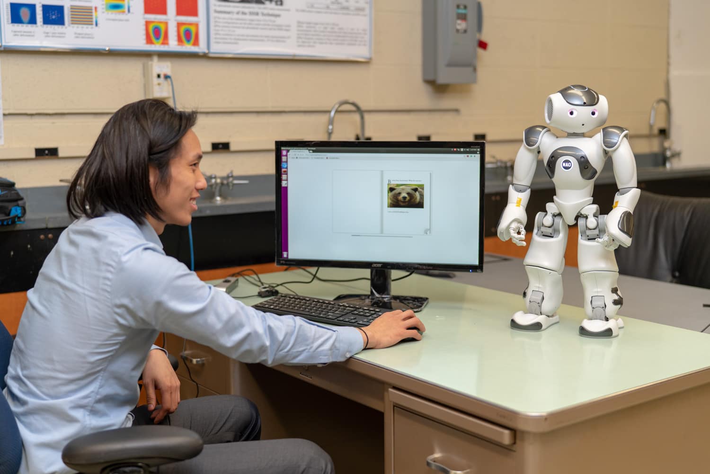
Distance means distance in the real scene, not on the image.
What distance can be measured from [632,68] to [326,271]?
299cm

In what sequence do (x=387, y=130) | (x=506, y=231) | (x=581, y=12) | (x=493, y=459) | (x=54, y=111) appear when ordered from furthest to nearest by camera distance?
(x=581, y=12)
(x=387, y=130)
(x=54, y=111)
(x=506, y=231)
(x=493, y=459)

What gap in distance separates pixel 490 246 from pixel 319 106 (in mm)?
1073

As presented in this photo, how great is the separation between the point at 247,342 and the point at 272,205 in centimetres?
157

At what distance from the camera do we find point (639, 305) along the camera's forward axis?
6.44ft

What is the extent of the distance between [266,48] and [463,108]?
1.16 metres

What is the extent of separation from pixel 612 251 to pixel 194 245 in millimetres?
1598

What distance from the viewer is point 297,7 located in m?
3.19

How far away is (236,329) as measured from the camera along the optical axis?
1322 millimetres

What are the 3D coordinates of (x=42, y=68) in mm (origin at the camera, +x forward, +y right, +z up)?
(2656, -1109, 596)

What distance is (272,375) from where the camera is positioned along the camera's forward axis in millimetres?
1938

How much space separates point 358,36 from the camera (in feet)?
11.1

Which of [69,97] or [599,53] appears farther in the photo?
[599,53]

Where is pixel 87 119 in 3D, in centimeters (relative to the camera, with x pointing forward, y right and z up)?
(277, -99, 43)

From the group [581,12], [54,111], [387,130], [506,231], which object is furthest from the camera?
[581,12]

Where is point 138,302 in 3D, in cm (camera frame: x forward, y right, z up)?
(125, -36, -11)

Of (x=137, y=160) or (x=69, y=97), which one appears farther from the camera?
(x=69, y=97)

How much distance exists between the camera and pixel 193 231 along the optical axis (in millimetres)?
2717

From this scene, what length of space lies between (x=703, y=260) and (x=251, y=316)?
178 cm

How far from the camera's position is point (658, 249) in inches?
105

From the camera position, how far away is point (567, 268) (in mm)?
2312

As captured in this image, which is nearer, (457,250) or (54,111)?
(457,250)

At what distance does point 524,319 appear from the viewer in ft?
5.38
